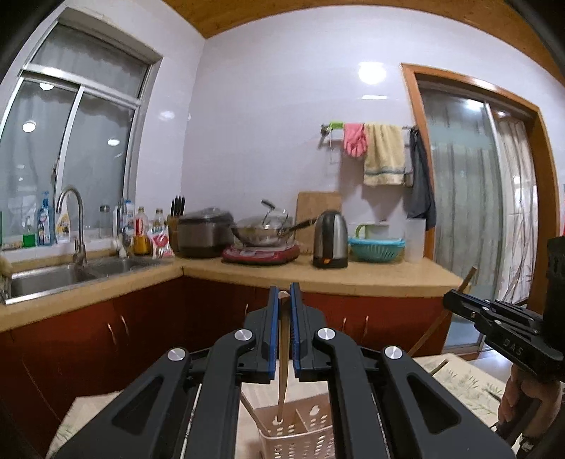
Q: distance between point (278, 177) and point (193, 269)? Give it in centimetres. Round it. 76 centimetres
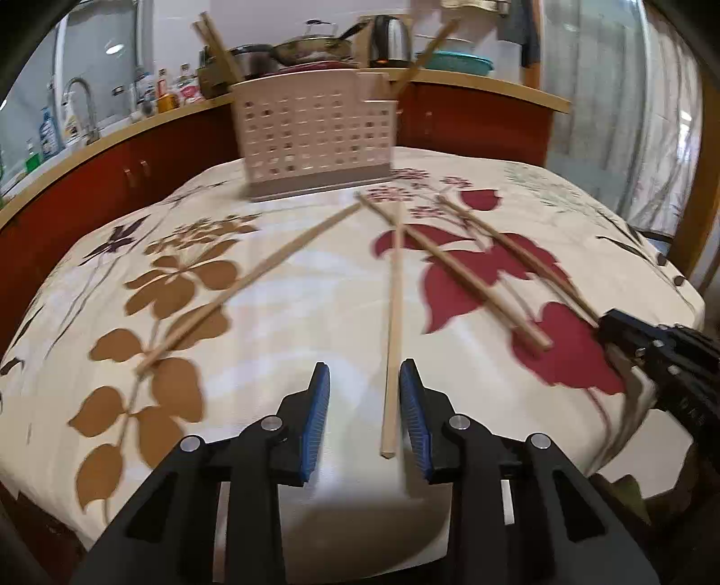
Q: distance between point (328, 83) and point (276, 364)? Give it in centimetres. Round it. 28 centimetres
